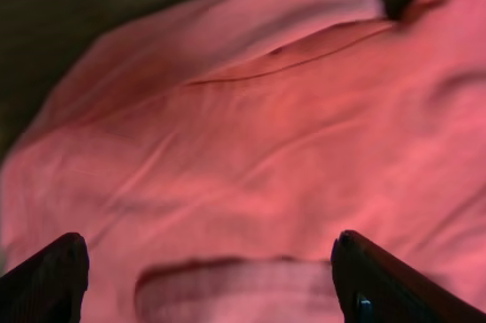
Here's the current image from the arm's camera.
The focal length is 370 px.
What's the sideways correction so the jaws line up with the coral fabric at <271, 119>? right by 3.3 centimetres
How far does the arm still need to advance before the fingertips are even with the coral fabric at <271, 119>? 11.0 centimetres
